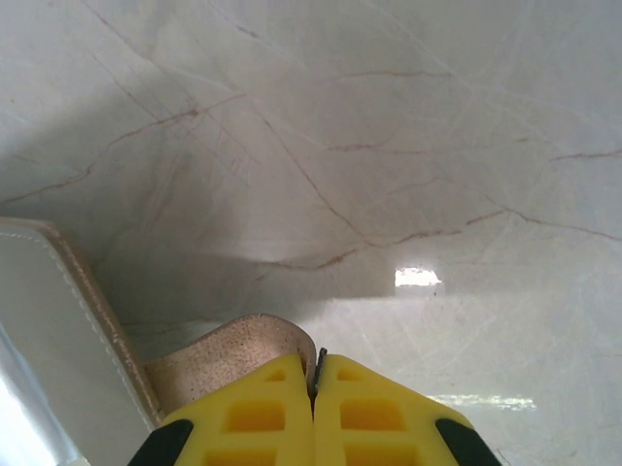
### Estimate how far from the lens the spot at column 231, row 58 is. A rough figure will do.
approximately 9 centimetres

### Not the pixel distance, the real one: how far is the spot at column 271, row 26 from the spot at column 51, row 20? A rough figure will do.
approximately 5 centimetres

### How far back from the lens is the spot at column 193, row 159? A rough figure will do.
approximately 10 centimetres

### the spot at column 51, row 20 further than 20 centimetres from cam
no

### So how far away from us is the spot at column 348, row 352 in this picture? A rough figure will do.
approximately 12 centimetres

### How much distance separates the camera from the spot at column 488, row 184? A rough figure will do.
approximately 9 centimetres

